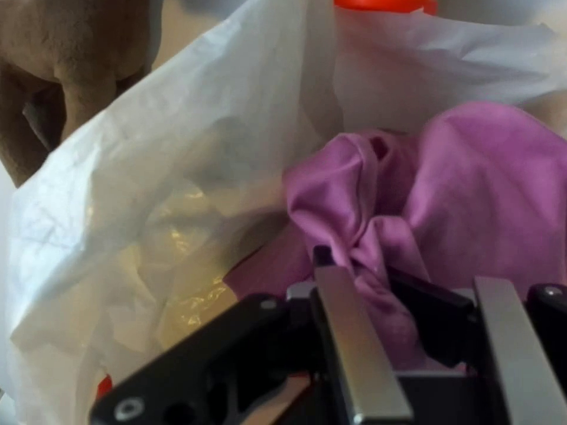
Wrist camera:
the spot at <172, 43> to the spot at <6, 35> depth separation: 3.9 cm
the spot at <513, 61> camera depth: 20.1 cm
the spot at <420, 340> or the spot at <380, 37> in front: the spot at <420, 340>
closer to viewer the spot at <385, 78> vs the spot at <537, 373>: the spot at <537, 373>
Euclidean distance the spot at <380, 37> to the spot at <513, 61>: 6.1 cm
